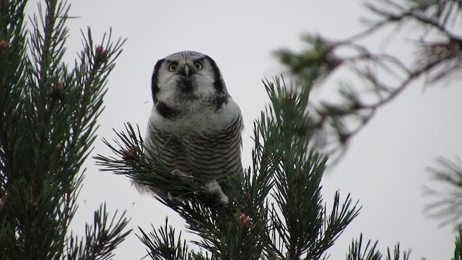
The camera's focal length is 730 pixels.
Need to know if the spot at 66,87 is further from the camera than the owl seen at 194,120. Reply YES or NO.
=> NO
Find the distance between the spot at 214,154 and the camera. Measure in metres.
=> 1.083 metres
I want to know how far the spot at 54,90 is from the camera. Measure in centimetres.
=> 68.2 centimetres
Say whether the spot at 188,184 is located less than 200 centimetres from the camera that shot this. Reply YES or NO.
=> YES
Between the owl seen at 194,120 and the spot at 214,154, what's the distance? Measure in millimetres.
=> 60 millimetres
